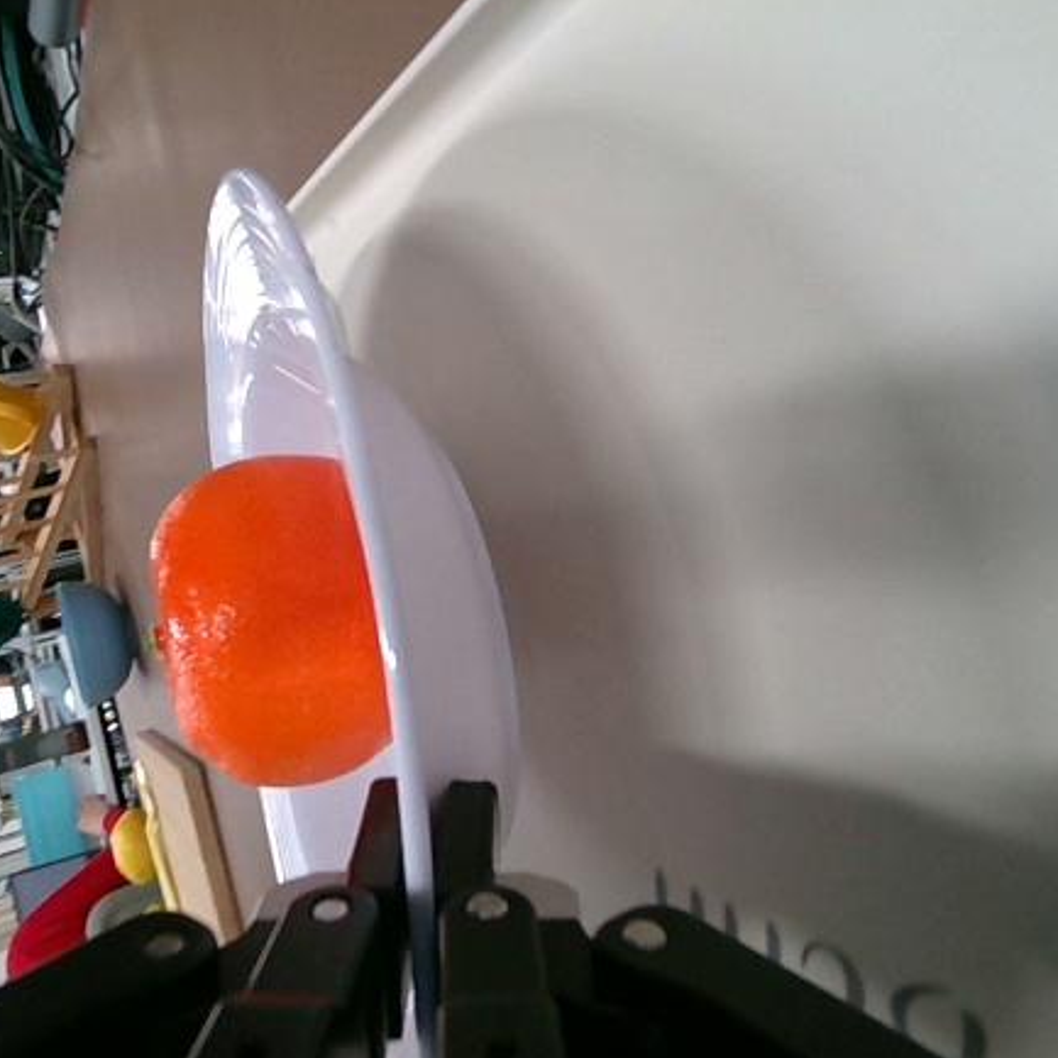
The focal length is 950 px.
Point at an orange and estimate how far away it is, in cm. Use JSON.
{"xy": [265, 638], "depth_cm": 17.7}
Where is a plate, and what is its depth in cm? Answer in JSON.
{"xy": [287, 384], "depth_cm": 23.9}
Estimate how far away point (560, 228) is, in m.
0.188
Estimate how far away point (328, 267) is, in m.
0.295
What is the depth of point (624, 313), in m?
0.176
